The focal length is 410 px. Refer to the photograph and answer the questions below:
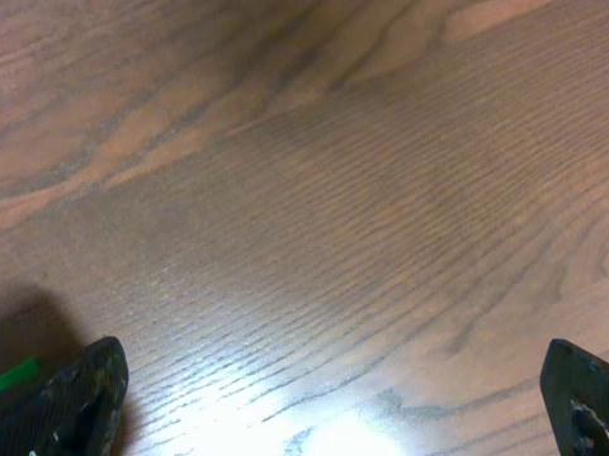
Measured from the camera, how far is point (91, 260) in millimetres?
242

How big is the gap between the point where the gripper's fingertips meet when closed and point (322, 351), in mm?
161

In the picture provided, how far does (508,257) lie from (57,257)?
0.27m

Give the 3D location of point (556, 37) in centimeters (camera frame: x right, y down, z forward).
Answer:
(16.2, -12.3, 25.3)

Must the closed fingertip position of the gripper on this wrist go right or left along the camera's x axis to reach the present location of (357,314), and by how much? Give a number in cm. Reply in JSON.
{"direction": "right", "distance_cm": 2.7}

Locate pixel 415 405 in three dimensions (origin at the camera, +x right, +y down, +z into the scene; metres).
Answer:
(0.070, 0.112, 0.254)

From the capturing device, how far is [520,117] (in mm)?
253

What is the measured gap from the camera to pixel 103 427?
88 millimetres

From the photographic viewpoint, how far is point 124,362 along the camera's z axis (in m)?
0.10

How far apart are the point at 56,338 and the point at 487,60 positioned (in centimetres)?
30.8

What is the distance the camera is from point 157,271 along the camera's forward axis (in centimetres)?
24.4

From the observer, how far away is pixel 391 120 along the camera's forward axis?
249 millimetres

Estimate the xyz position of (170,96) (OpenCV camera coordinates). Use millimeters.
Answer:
(-77, -76, 242)

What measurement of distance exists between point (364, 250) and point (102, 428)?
0.18m

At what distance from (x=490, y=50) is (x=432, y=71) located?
0.135 feet

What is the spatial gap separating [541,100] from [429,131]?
7.8 centimetres

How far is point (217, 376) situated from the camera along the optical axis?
9.75 inches

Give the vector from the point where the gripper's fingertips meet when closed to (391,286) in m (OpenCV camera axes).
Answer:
(0.048, 0.002, 0.157)

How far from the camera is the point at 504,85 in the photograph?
252mm

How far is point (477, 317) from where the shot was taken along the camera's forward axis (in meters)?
0.26

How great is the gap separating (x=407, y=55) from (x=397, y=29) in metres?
0.02

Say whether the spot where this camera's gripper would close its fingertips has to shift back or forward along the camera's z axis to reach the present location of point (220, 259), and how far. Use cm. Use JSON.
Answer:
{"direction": "forward", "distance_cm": 15.1}
